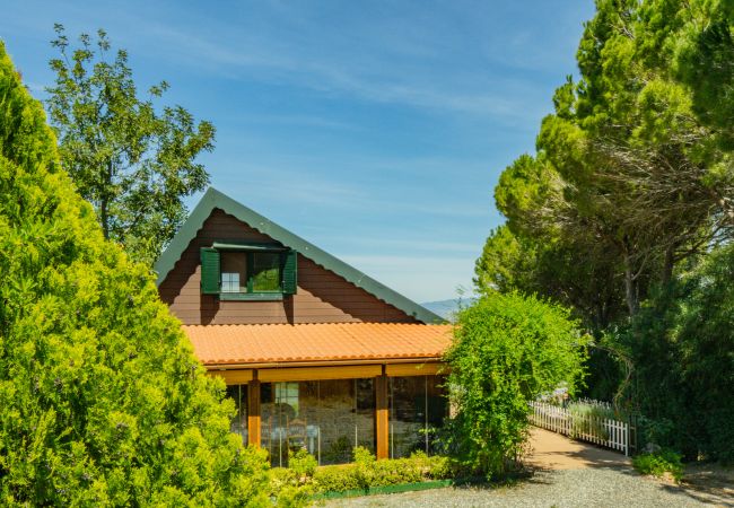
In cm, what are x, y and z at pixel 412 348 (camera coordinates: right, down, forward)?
(124, 256, 1483)

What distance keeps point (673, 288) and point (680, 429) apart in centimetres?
438

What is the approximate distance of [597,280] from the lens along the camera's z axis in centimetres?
3134

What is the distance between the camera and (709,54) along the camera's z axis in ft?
37.2

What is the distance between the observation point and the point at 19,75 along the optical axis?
4.25 meters

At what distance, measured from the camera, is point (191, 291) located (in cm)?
1602

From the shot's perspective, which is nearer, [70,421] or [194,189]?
[70,421]

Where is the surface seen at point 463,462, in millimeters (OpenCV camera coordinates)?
(2451, 5289, 13875)

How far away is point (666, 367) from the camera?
1722 cm

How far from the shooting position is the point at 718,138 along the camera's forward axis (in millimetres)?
11680

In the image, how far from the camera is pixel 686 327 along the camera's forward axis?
16031mm

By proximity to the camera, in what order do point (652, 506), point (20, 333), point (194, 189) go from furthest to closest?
point (194, 189), point (652, 506), point (20, 333)

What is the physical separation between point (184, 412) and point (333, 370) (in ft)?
34.1

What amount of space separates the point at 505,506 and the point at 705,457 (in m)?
8.81

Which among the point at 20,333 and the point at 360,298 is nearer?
the point at 20,333

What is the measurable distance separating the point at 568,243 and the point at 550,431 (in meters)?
9.16

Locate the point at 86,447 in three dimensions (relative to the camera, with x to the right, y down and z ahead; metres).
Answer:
(-1.91, 1.32, 3.72)

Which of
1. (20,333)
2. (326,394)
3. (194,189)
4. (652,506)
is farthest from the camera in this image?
(194,189)

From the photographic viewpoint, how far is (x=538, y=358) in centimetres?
1367

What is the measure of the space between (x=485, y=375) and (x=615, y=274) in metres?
19.9

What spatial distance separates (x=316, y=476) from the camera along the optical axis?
43.7 ft

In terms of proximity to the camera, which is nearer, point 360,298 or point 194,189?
point 360,298

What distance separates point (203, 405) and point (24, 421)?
123 centimetres
